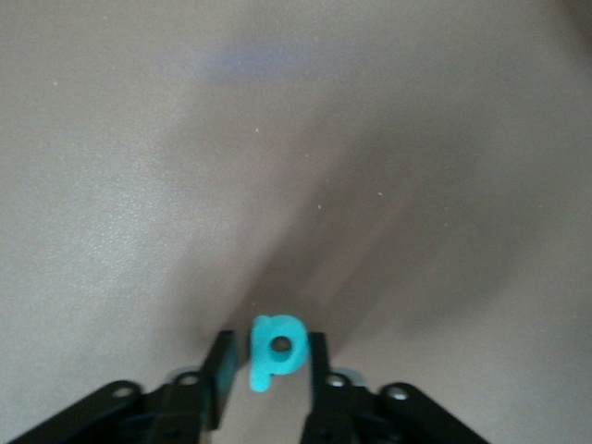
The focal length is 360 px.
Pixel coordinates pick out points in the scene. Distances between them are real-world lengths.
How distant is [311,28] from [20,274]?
0.504 ft

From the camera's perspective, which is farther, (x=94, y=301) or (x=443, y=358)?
(x=443, y=358)

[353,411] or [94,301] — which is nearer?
[353,411]

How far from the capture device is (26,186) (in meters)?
0.140

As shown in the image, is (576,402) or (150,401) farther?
(576,402)

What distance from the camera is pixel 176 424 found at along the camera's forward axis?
3.56 inches

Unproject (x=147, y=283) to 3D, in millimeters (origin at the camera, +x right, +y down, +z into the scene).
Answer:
(-64, 25, 150)

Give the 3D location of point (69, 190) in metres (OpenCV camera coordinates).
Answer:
(-0.091, -0.013, 0.141)

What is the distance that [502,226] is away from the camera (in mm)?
162

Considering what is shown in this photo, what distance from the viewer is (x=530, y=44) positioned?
0.492ft

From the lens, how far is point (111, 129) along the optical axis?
0.139m

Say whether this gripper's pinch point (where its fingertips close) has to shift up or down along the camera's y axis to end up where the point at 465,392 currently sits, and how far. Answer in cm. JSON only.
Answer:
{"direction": "down", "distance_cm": 2.3}

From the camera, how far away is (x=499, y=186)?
0.159 metres

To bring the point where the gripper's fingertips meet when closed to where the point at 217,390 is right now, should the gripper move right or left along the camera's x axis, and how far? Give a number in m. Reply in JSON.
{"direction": "left", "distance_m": 0.018}

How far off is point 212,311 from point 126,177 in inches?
2.60

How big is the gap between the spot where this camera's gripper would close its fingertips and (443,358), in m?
0.080

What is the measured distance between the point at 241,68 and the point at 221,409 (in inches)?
5.22

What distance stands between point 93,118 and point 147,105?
2.1 centimetres

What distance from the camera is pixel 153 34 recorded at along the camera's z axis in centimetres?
13.6

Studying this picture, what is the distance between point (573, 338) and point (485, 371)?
47mm

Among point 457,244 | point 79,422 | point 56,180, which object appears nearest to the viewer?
point 79,422

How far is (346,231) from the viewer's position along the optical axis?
0.155m

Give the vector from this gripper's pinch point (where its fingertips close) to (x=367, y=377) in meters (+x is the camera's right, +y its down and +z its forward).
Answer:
(0.043, 0.013, 0.003)

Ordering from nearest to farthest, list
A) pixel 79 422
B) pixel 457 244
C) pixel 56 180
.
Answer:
1. pixel 79 422
2. pixel 56 180
3. pixel 457 244

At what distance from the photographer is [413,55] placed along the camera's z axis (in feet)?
0.479

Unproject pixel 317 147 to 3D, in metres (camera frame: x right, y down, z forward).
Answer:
(0.008, -0.031, 0.148)

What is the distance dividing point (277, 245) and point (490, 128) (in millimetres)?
105
